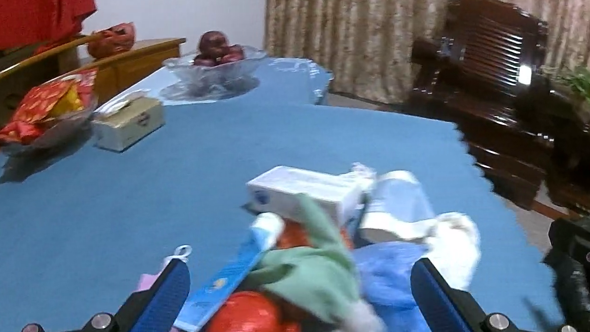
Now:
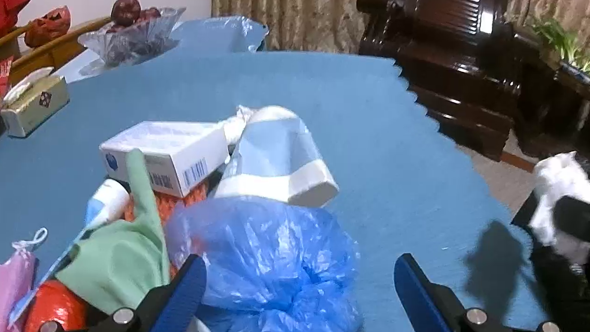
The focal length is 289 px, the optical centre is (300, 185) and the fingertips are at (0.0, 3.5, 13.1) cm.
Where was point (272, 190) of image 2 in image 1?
[402, 232]
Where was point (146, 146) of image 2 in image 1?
[309, 192]
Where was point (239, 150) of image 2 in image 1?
[383, 202]
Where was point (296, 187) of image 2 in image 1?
[417, 232]
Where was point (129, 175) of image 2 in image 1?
[307, 213]
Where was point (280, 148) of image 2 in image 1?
[410, 204]
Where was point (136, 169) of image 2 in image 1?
[314, 210]
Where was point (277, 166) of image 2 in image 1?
[407, 215]
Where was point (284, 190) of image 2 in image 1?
[409, 232]
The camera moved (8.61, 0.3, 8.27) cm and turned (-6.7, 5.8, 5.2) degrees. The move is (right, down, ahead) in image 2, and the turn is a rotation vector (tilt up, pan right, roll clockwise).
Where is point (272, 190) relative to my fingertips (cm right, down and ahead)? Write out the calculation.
In image 1: (402, 232)
Lens distortion: small
Corrected for the turn = (402, 232) rotated by (6.7, -5.8, -5.2) degrees = (371, 189)
Parallax in x = 371 − 272 = 99 px
Pixels from centre = 371 − 300 = 71 px
Depth = (focal length × move right − pixels from centre × move ahead) ÷ parallax = (289 × 8.61 − 71 × 8.27) ÷ 99 = (2488.29 − 587.17) ÷ 99 = 1901.12 ÷ 99 = 19.2 cm
Right of the camera = (x − centre x) × depth ÷ focal length = (272 − 300) × 19.2 ÷ 289 = -1.9 cm
Down from the camera = (y − centre y) × depth ÷ focal length = (190 − 185) × 19.2 ÷ 289 = 0.3 cm
From the fingertips = (right, down, depth) − fingertips = (-1.9, 0.3, 19.2) − (0.0, 3.5, 13.1) = (-1.9, -3.2, 6.1) cm
Between the fingers? no
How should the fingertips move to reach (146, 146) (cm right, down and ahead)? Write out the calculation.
In image 1: (309, 192)
Lens distortion: too large to triangulate
Estimated depth ≈ 18.0 cm
Right of the camera ≈ -10.7 cm
Down from the camera ≈ -2.7 cm
From the fingertips = (right, down, depth) − fingertips = (-10.7, -2.7, 18.0) − (0.0, 3.5, 13.1) = (-10.7, -6.2, 4.9) cm
Between the fingers? no
